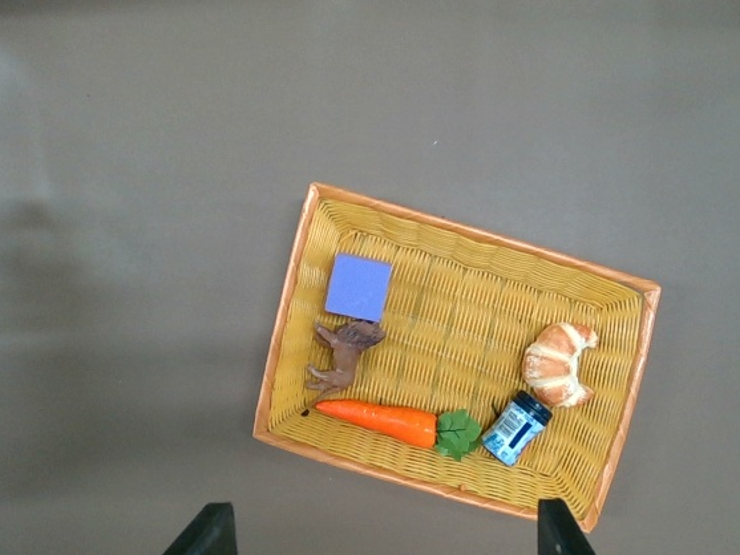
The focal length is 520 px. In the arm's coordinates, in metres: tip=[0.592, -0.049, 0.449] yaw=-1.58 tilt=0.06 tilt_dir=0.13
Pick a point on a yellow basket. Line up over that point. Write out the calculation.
Yellow basket: at (474, 292)
Going straight down, the gripper lands at: (413, 351)
Offset right in the image: about 0.072 m
Offset up in the image: about 0.068 m
Image right, in the arm's axes = (cos(yaw), sin(yaw)) = (cos(-1.58), sin(-1.58)) = (-0.009, -1.000)
Image up, in the arm's axes = (-sin(yaw), cos(yaw)) = (1.000, -0.009)
Move = offset right * image right + offset up * image up = 0.072 * (-0.009, -1.000) + 0.068 * (1.000, -0.009) = (0.067, -0.073) m
Target = tip + move = (0.592, -0.049) + (0.067, -0.073) = (0.659, -0.122) m
Length of the move = sqrt(0.067^2 + (-0.073)^2) = 0.099 m
Lined up to begin with (within 0.02 m)? 0.099 >= 0.02, so no
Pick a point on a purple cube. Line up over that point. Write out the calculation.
Purple cube: at (359, 282)
Going straight down, the gripper lands at: (413, 351)
Offset right in the image: about -0.053 m
Offset up in the image: about 0.080 m
Image right, in the arm's axes = (cos(yaw), sin(yaw)) = (cos(-1.58), sin(-1.58)) = (-0.009, -1.000)
Image up, in the arm's axes = (-sin(yaw), cos(yaw)) = (1.000, -0.009)
Move = offset right * image right + offset up * image up = -0.053 * (-0.009, -1.000) + 0.080 * (1.000, -0.009) = (0.080, 0.052) m
Target = tip + move = (0.592, -0.049) + (0.080, 0.052) = (0.672, 0.003) m
Length of the move = sqrt(0.080^2 + 0.052^2) = 0.095 m
Lined up to begin with (within 0.02 m)? 0.095 >= 0.02, so no
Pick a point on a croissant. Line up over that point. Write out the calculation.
Croissant: at (550, 359)
Going straight down, the gripper lands at: (413, 351)
Offset right in the image: about 0.150 m
Offset up in the image: about -0.007 m
Image right, in the arm's axes = (cos(yaw), sin(yaw)) = (cos(-1.58), sin(-1.58)) = (-0.009, -1.000)
Image up, in the arm's axes = (-sin(yaw), cos(yaw)) = (1.000, -0.009)
Move = offset right * image right + offset up * image up = 0.150 * (-0.009, -1.000) + (-0.007) * (1.000, -0.009) = (-0.008, -0.150) m
Target = tip + move = (0.592, -0.049) + (-0.008, -0.150) = (0.584, -0.199) m
Length of the move = sqrt((-0.008)^2 + (-0.150)^2) = 0.150 m
Lined up to begin with (within 0.02 m)? 0.150 >= 0.02, so no
